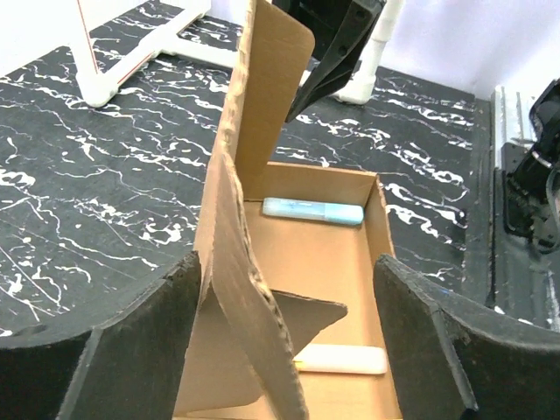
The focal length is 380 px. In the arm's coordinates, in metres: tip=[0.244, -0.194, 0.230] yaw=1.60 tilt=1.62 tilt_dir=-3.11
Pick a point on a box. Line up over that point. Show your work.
Box: pixel (307, 254)
Where the gripper would land: (254, 412)
Offset right in the image ~ 0.049 m
Offset up in the image ~ 0.163 m
Image right, in the arm's axes = (cos(yaw), sin(yaw)) = (cos(1.60), sin(1.60)) = (-0.029, 1.000)
Image up, in the arm's axes = (-sin(yaw), cos(yaw)) = (-1.000, -0.029)
Move = offset right * image right + offset up * image up = 0.049 * (-0.029, 1.000) + 0.163 * (-1.000, -0.029) = (-0.164, 0.044) m
New position = tip + move = (0.244, -0.194) + (-0.164, 0.044) = (0.080, -0.150) m
Length of the move = sqrt((-0.164)**2 + 0.044**2) = 0.170 m
Lined up already (within 0.02 m)? 0.170 >= 0.02, so no
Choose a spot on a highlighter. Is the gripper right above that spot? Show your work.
Highlighter: pixel (281, 207)
Where the gripper would land: (254, 412)
Offset right in the image ~ 0.017 m
Offset up in the image ~ 0.215 m
Image right, in the arm's axes = (cos(yaw), sin(yaw)) = (cos(1.60), sin(1.60)) = (-0.029, 1.000)
Image up, in the arm's axes = (-sin(yaw), cos(yaw)) = (-1.000, -0.029)
Move = offset right * image right + offset up * image up = 0.017 * (-0.029, 1.000) + 0.215 * (-1.000, -0.029) = (-0.215, 0.011) m
New position = tip + move = (0.244, -0.194) + (-0.215, 0.011) = (0.029, -0.183) m
Length of the move = sqrt((-0.215)**2 + 0.011**2) = 0.215 m
Lined up (within 0.02 m)? 0.215 >= 0.02, so no
